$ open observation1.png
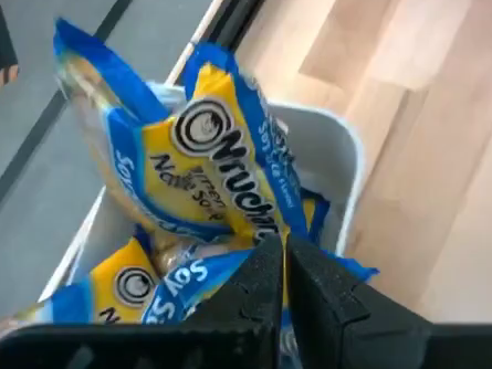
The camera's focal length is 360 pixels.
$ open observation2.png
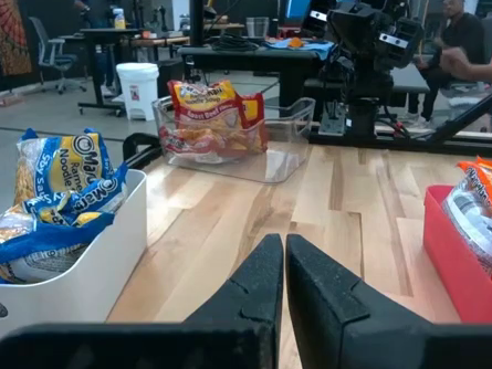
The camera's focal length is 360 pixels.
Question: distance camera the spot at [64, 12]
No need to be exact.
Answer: 5233 mm.

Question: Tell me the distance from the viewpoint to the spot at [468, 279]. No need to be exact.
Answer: 289 mm.

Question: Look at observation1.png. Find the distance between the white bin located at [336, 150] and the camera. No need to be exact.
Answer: 163 mm.

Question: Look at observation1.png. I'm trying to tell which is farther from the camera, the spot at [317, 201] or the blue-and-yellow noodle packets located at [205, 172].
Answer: The spot at [317, 201].

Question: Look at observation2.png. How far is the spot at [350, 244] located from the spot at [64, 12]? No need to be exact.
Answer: 6131 mm.

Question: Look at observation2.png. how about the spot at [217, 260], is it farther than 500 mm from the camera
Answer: No.

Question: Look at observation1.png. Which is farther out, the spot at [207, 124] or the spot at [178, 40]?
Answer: The spot at [178, 40].

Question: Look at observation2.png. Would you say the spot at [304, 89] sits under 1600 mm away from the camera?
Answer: Yes.

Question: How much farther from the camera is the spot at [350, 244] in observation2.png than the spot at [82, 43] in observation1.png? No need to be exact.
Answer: 270 mm.

